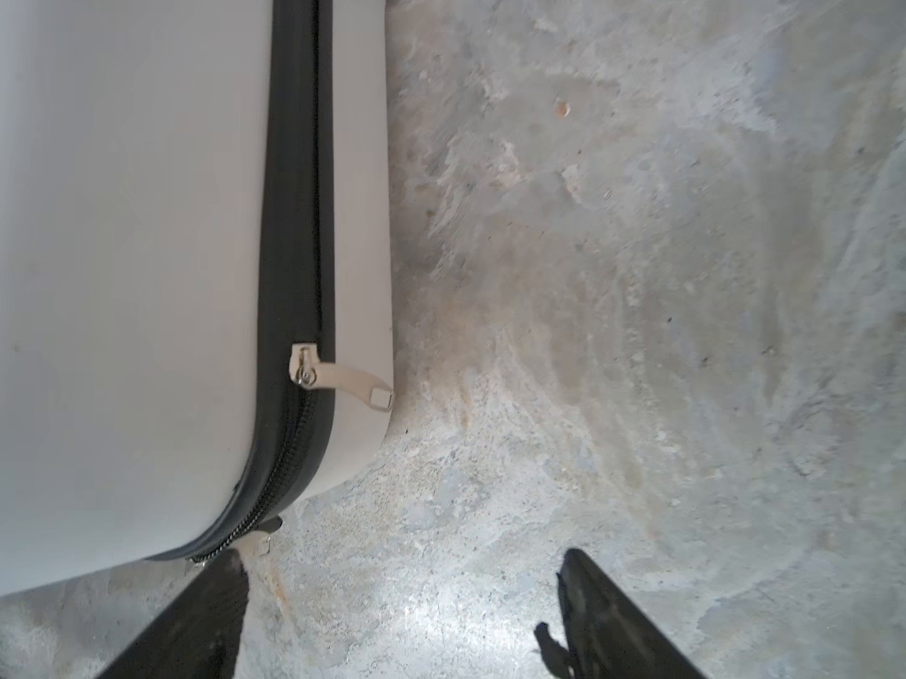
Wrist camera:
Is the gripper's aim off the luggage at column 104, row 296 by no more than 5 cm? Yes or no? No
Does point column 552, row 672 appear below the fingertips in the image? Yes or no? Yes
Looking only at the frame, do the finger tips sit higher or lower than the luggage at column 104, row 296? Lower
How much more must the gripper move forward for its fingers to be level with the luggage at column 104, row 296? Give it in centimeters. 3.0
